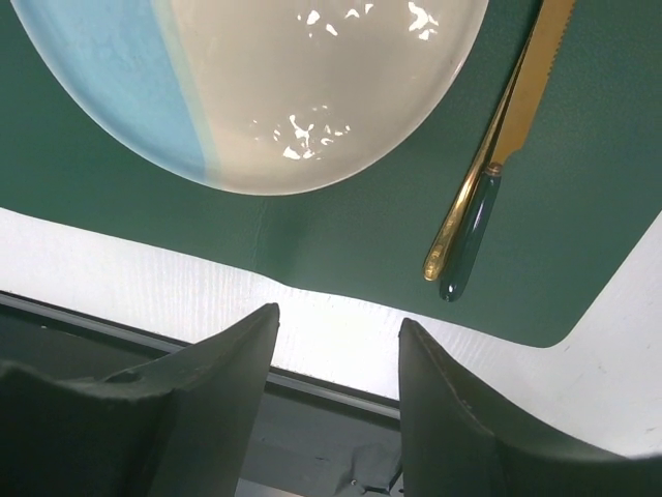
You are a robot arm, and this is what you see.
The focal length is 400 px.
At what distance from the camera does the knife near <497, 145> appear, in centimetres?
19.5 cm
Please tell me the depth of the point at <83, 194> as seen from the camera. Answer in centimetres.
23.0 cm
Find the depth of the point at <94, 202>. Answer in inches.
9.1 in
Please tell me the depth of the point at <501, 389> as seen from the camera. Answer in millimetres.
295 mm
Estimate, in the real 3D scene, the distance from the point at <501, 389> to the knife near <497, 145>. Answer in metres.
0.187 m
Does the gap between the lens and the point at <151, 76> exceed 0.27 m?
nope
